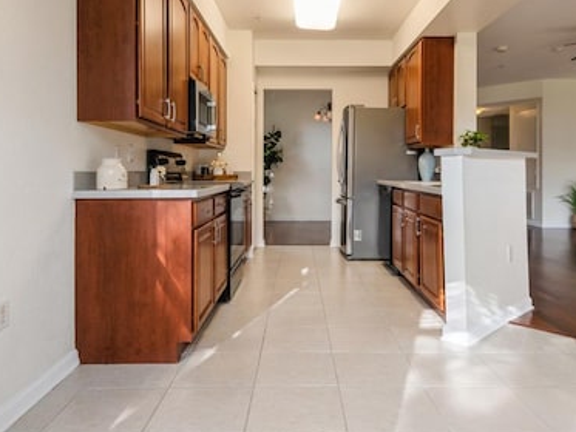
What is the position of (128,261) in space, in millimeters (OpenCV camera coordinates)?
(-797, 220, 2395)

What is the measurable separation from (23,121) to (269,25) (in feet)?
11.8

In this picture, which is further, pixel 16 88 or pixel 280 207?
pixel 280 207

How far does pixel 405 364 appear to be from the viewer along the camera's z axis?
2424 mm

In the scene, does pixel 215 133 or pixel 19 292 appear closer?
pixel 19 292

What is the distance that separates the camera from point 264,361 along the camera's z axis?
2474mm

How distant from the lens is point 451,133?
440cm

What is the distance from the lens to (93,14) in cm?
229

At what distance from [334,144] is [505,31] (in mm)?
2343

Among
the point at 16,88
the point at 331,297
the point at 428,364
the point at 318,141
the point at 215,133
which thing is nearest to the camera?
the point at 16,88

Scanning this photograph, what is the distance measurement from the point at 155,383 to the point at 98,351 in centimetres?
41

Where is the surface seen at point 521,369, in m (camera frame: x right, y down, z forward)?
(1.16, 0.76, 2.37)

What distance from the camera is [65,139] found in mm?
2250

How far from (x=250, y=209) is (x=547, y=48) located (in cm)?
429

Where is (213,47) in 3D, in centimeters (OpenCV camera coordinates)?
(-71, -163, 435)

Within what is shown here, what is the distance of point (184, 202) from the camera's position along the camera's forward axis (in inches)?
94.5

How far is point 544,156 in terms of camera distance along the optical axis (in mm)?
7772

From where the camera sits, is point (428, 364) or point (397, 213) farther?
point (397, 213)

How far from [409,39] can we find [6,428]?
4362 millimetres

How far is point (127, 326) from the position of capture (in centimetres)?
243

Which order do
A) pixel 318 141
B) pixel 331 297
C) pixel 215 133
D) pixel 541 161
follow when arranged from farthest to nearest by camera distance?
pixel 318 141 > pixel 541 161 > pixel 215 133 > pixel 331 297

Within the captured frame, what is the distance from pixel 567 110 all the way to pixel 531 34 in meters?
3.21

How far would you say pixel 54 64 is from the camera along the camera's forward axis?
2.12 metres
